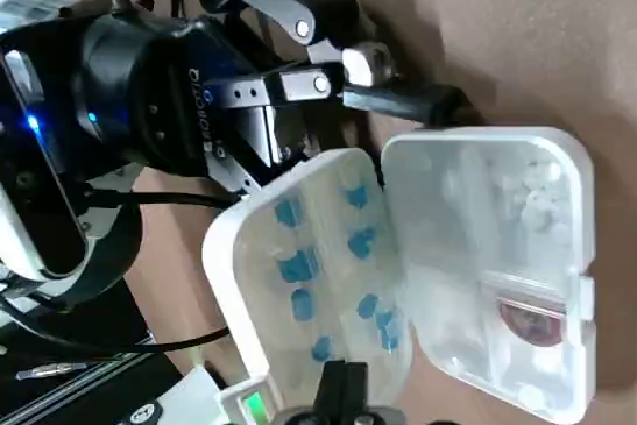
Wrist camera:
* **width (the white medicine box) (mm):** 119
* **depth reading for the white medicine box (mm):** 168
